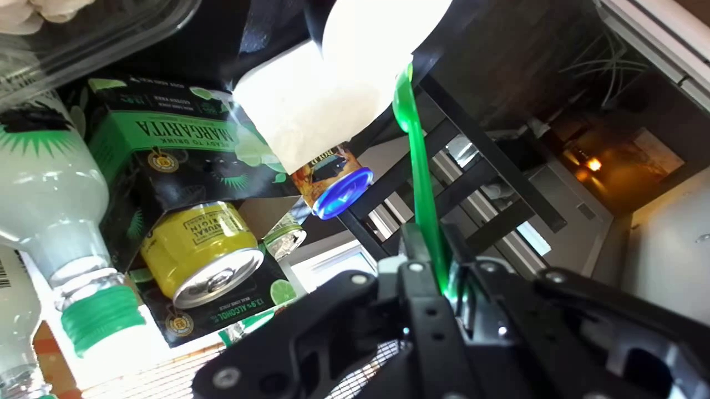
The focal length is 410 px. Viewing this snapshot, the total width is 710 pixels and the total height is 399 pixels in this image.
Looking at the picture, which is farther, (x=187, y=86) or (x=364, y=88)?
(x=364, y=88)

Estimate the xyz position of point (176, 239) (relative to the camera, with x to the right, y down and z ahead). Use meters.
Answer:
(-0.095, 0.019, 0.212)

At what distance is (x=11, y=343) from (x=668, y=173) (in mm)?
5752

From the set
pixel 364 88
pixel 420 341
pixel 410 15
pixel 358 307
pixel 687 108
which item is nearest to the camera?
pixel 420 341

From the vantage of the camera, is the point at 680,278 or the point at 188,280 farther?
the point at 680,278

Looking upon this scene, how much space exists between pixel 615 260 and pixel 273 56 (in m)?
4.757

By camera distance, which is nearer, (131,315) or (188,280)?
(131,315)

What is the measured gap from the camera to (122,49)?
17.1 cm

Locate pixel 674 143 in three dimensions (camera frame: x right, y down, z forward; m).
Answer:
(3.496, -0.644, 4.504)

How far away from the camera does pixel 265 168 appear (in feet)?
0.943

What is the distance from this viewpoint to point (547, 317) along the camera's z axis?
0.095 m

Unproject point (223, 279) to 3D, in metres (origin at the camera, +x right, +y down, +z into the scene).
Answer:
(-0.078, 0.045, 0.235)

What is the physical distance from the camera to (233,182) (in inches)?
9.97

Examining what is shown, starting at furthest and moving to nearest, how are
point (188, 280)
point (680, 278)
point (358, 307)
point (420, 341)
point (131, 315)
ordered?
1. point (680, 278)
2. point (188, 280)
3. point (131, 315)
4. point (358, 307)
5. point (420, 341)

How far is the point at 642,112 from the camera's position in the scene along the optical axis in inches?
183.67

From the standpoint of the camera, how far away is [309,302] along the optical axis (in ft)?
0.356

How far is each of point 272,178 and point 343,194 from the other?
0.220 meters

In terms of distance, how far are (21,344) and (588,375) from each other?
26.0 cm

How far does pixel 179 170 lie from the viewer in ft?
0.755

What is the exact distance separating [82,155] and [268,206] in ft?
0.388

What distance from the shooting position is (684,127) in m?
4.405

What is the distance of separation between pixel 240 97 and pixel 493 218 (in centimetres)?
74.3

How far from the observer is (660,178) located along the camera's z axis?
465.5 centimetres
